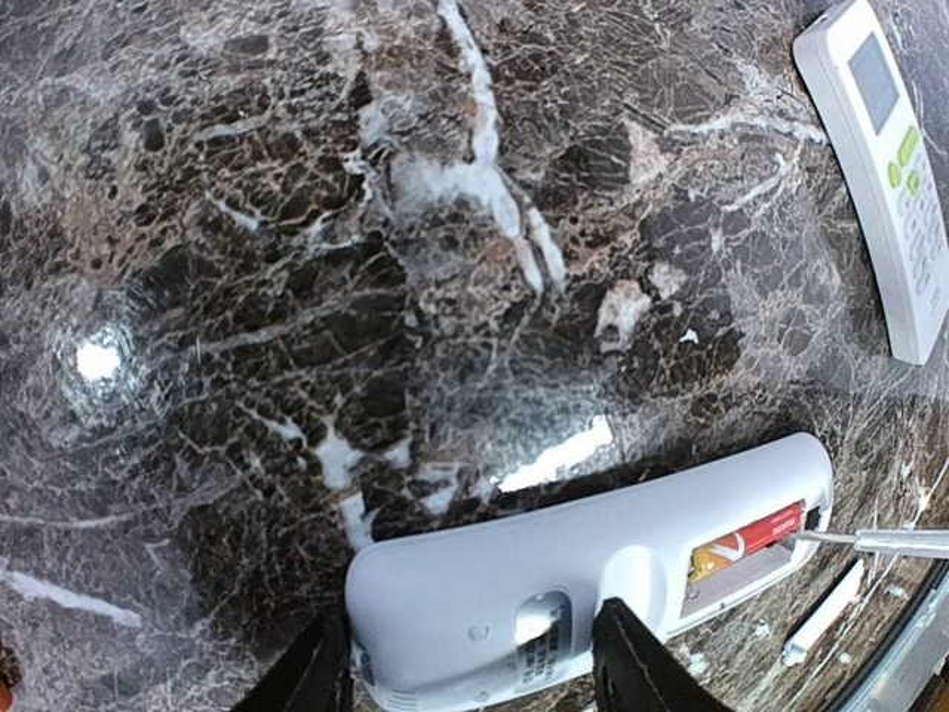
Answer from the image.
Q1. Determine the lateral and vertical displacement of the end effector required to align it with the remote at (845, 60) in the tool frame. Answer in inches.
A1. It's 4.5 in right and 5.0 in up in the gripper's frame.

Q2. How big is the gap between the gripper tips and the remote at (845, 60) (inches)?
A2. Estimated at 7.3 in.

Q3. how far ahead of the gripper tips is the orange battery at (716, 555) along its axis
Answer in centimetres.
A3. About 1.4 cm along the axis.

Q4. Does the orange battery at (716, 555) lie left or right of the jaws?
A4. Right for the orange battery at (716, 555).

